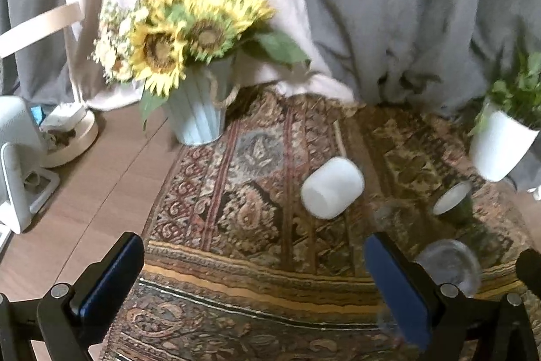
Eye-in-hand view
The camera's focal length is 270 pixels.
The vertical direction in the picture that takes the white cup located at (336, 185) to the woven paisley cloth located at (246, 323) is down.
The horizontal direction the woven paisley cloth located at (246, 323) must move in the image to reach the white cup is right.
